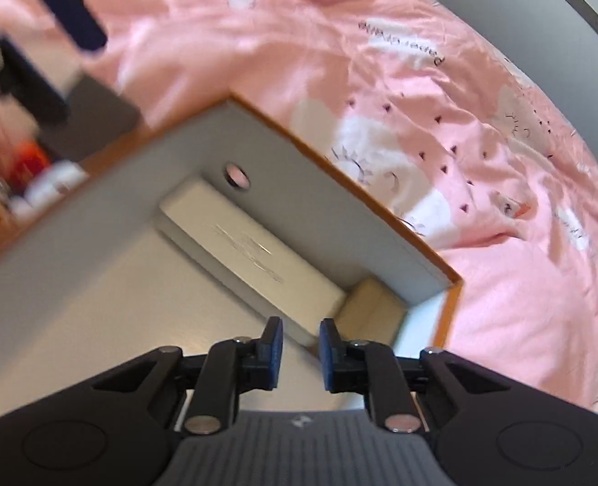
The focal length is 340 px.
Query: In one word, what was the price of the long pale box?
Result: Unknown; the photo can't show that.
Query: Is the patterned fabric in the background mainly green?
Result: No, it is mainly pink.
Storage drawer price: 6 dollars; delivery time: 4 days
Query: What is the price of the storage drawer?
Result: 6 dollars
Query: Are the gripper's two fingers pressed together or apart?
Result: Apart, with a gap between them
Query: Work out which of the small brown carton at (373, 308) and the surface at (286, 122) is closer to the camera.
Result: Should be the small brown carton at (373, 308).
